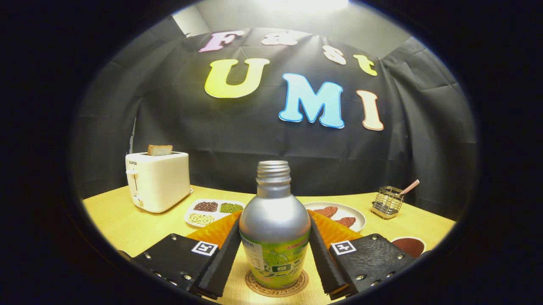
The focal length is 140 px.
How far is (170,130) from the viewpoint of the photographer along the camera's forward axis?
49.5cm

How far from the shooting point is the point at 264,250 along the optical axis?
8.8 cm

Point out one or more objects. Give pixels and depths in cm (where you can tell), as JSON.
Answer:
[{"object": "white plate", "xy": [360, 223], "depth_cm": 25.7}, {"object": "round brown coaster", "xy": [253, 285]}, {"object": "wire holder", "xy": [387, 202]}, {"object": "cream toaster", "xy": [157, 181], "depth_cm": 22.2}, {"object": "silver bottle", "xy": [274, 212], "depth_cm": 9.7}, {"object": "white cup", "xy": [408, 245]}]

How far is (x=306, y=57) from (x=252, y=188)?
83.6cm

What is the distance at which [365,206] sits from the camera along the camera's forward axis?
38.2cm

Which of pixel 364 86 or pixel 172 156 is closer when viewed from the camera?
pixel 172 156

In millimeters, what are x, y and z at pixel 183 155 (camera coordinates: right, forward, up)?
(-271, 348, 8)

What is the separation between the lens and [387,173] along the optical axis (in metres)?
0.649

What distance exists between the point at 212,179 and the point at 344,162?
0.598 metres

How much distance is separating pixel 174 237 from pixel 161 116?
0.710 meters

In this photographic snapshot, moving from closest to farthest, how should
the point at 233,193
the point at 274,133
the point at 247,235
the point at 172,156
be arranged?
the point at 247,235, the point at 172,156, the point at 233,193, the point at 274,133

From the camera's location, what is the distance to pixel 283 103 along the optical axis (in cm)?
55.2

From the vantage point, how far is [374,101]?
62.7 cm

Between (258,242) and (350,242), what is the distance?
6.8cm

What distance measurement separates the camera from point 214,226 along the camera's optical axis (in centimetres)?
10.1

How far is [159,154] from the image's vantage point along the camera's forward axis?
27.9cm

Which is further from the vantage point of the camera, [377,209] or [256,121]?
[256,121]

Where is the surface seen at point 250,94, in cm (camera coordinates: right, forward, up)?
(-10.8, 53.2, 31.4)
